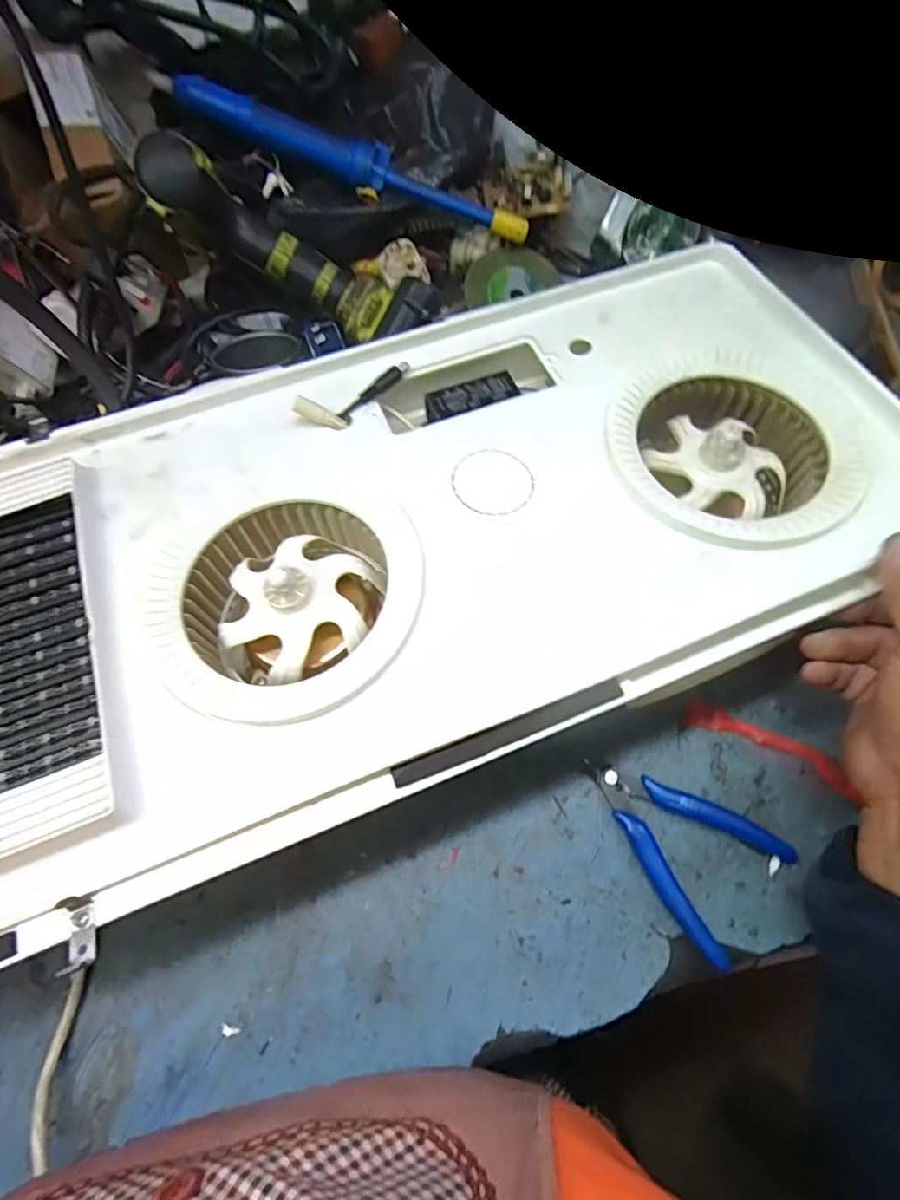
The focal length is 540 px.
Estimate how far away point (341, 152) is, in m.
0.464
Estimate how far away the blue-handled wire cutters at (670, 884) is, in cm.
32.6
